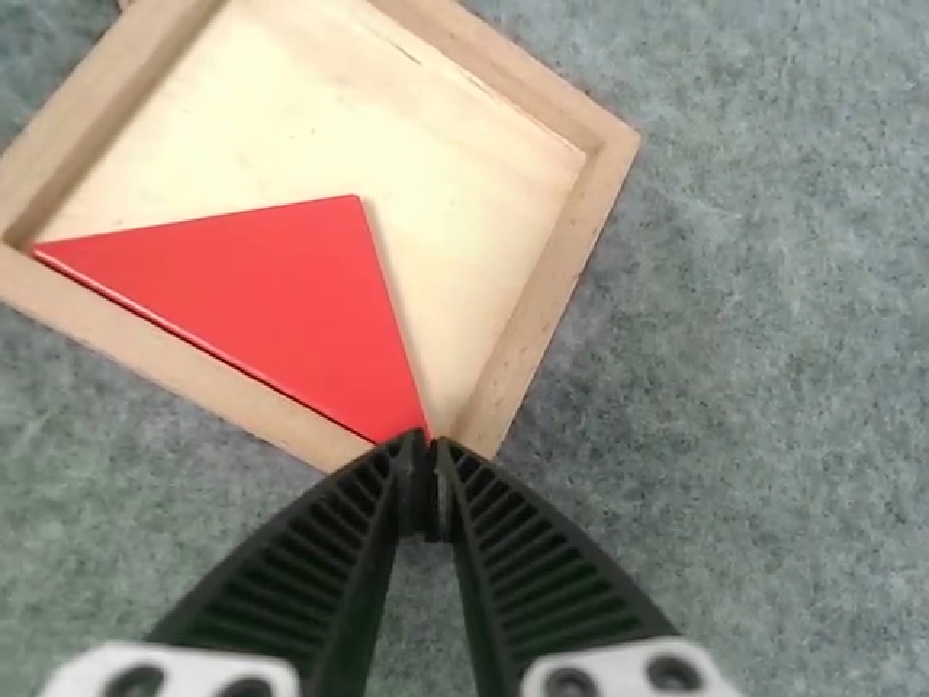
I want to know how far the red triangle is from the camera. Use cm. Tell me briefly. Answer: Somewhere near 14.9 cm.
